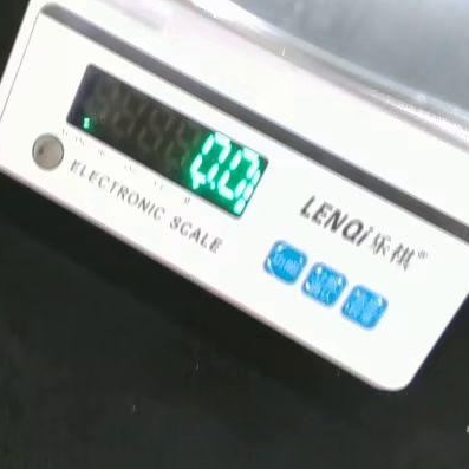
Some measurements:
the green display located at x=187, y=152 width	2.4 cm.
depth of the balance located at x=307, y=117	25.6 cm.
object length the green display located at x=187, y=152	7.6 cm.
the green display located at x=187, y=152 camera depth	26.9 cm.
